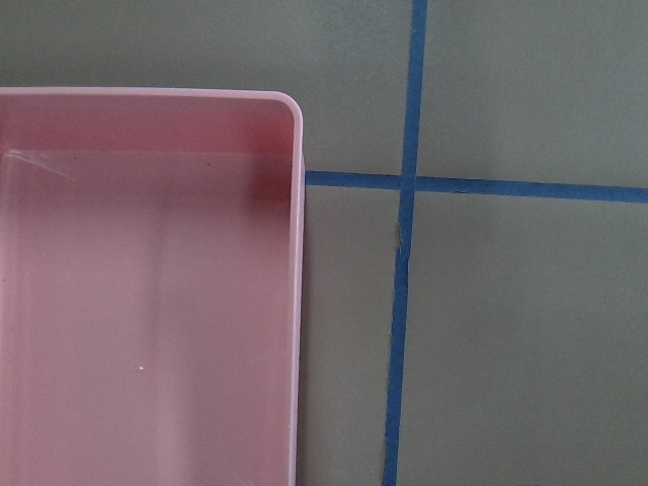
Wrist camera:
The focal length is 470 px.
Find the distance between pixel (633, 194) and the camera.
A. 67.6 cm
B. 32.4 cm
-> B. 32.4 cm
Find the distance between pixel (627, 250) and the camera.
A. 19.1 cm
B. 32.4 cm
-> B. 32.4 cm
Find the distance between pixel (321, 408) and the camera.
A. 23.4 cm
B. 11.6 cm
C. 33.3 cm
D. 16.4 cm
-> C. 33.3 cm
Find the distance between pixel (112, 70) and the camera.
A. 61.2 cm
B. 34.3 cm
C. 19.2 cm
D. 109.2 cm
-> B. 34.3 cm
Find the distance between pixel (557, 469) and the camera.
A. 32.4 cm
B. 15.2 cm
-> A. 32.4 cm
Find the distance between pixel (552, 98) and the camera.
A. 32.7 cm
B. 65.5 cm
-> A. 32.7 cm
